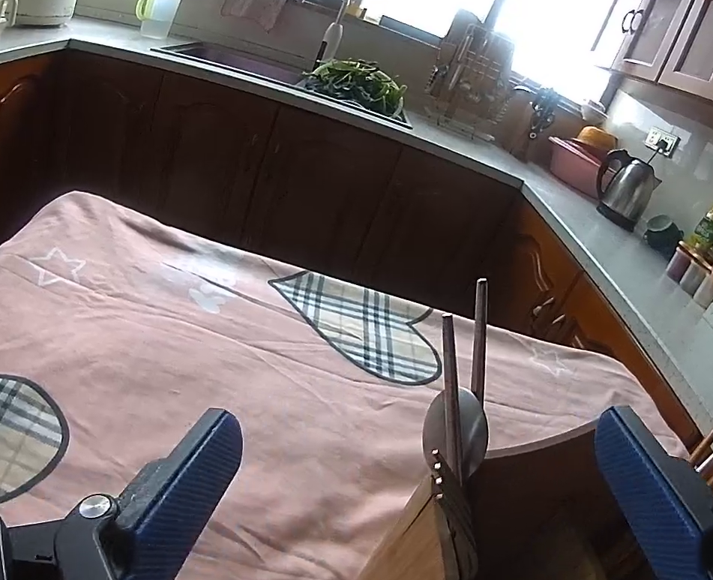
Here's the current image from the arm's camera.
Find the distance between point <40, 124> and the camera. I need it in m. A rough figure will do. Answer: around 1.07 m
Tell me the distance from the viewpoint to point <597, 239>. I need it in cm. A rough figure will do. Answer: around 99 cm
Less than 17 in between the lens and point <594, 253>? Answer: no
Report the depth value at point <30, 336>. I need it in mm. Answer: around 305 mm
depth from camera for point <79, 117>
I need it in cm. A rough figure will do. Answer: around 114 cm
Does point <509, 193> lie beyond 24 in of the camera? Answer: yes
